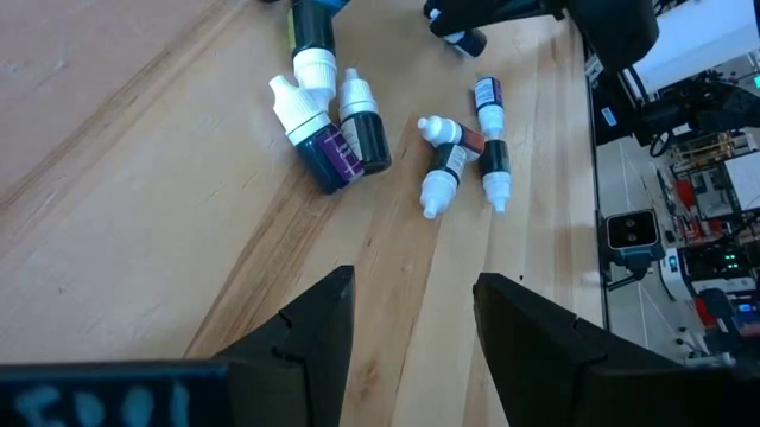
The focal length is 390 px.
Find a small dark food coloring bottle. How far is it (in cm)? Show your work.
Location: (449, 159)
Edges: (426, 175), (456, 186)
Size in the image = √((456 − 426)² + (186 − 175)²) = 32 px
True size ≈ 1.3 cm
Distance = focal length × true size ÷ size in the image = 390 × 1.3 ÷ 32 = 15.8 cm
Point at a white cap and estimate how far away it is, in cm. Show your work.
Location: (315, 69)
Edges: (298, 80), (335, 80)
Size in the image = 335 − 298 = 37 px
True size ≈ 1.2 cm
Distance = focal length × true size ÷ size in the image = 390 × 1.2 ÷ 37 = 12.6 cm
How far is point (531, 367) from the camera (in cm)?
7.5
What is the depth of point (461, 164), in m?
0.17
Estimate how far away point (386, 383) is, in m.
0.13
